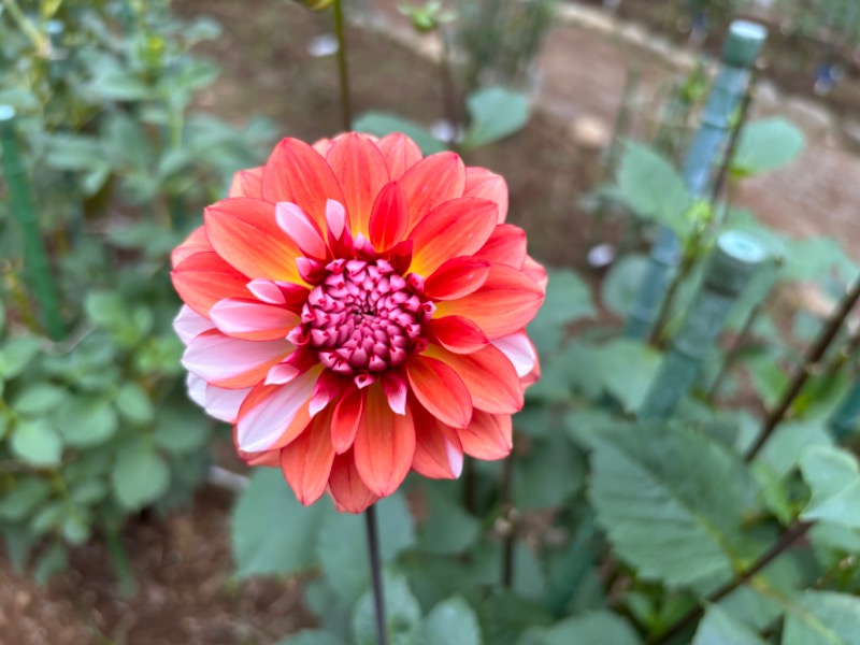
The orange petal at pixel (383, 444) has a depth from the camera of 262 mm.
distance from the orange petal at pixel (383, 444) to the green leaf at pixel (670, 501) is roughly 172 mm
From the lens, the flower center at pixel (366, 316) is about 264 mm away.
